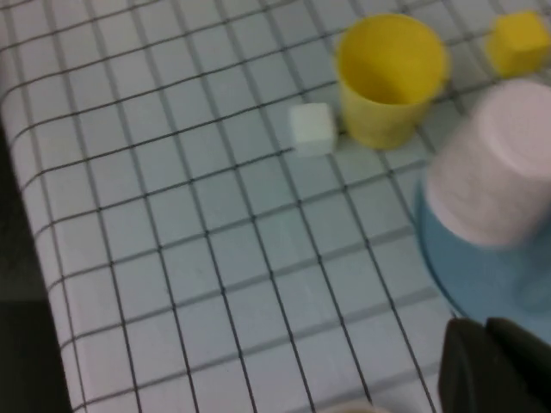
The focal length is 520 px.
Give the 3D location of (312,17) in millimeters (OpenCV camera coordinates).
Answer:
(41, -186, 499)

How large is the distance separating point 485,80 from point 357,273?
21.3 centimetres

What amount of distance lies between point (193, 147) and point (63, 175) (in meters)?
0.115

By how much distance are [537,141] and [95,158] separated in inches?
13.61

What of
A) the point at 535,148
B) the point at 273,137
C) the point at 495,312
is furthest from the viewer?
the point at 273,137

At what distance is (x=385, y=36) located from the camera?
1.365 ft

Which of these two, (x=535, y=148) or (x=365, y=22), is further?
(x=365, y=22)

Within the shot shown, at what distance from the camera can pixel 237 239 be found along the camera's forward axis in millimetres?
427

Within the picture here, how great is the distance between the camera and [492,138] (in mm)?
301

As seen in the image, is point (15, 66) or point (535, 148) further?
point (15, 66)

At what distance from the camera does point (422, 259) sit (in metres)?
0.412

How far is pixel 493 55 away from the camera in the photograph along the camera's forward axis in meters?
0.465

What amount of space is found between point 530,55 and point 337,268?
0.823 ft

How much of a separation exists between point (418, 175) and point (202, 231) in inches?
7.37

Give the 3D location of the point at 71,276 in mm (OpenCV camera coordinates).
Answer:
(-159, 52, 423)

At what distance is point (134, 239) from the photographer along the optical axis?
1.415 feet

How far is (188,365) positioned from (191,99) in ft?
0.768

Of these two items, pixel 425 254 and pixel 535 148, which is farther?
pixel 425 254

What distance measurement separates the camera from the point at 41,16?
51.5 centimetres

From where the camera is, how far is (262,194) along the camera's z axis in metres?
0.440

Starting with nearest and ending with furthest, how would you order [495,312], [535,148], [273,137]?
[535,148] → [495,312] → [273,137]

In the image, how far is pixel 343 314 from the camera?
0.401 meters

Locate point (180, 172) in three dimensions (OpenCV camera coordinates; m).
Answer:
(-0.077, -0.035, 0.451)
